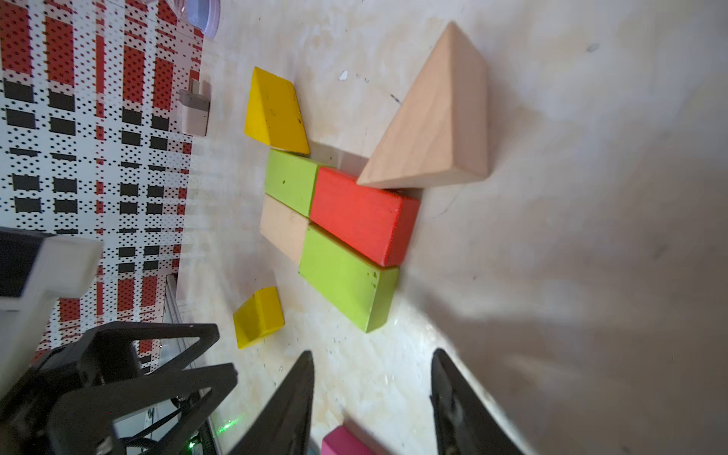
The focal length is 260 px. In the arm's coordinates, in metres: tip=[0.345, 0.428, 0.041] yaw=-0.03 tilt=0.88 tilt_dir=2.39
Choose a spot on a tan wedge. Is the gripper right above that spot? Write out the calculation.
Tan wedge: pixel (433, 129)
Going straight down, the gripper lands at: (412, 345)
Error right in the image ≈ 0.030 m
Error up in the image ≈ 0.076 m
Image right, in the arm's axes = (cos(yaw), sin(yaw)) = (cos(-0.03), sin(-0.03)) = (1.000, -0.030)
Image up, in the arm's axes = (-sin(yaw), cos(yaw)) = (0.030, 1.000)
Move = error right · image right + error up · image up = 0.030 · (1.000, -0.030) + 0.076 · (0.030, 1.000) = (0.032, 0.075) m
New position = tip + move = (0.345, 0.428) + (0.032, 0.075) = (0.377, 0.503) m
Length of the move = √(0.032² + 0.075²) = 0.082 m
Lined up (within 0.02 m)? 0.082 ≥ 0.02, so no
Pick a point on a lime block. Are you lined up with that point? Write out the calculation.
Lime block: pixel (345, 287)
Going straight down, the gripper lands at: (412, 345)
Error right in the image ≈ -0.029 m
Error up in the image ≈ 0.023 m
Image right, in the arm's axes = (cos(yaw), sin(yaw)) = (cos(-0.03), sin(-0.03)) = (1.000, -0.030)
Image up, in the arm's axes = (-sin(yaw), cos(yaw)) = (0.030, 1.000)
Move = error right · image right + error up · image up = -0.029 · (1.000, -0.030) + 0.023 · (0.030, 1.000) = (-0.028, 0.024) m
New position = tip + move = (0.345, 0.428) + (-0.028, 0.024) = (0.317, 0.452) m
Length of the move = √((-0.028)² + 0.024²) = 0.037 m
Lined up (within 0.02 m)? 0.037 ≥ 0.02, so no
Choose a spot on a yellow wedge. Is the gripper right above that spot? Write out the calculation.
Yellow wedge: pixel (275, 112)
Going straight down, the gripper lands at: (412, 345)
Error right in the image ≈ -0.085 m
Error up in the image ≈ 0.122 m
Image right, in the arm's axes = (cos(yaw), sin(yaw)) = (cos(-0.03), sin(-0.03)) = (1.000, -0.030)
Image up, in the arm's axes = (-sin(yaw), cos(yaw)) = (0.030, 1.000)
Move = error right · image right + error up · image up = -0.085 · (1.000, -0.030) + 0.122 · (0.030, 1.000) = (-0.081, 0.125) m
New position = tip + move = (0.345, 0.428) + (-0.081, 0.125) = (0.264, 0.553) m
Length of the move = √((-0.081)² + 0.125²) = 0.149 m
Lined up (within 0.02 m)? 0.149 ≥ 0.02, so no
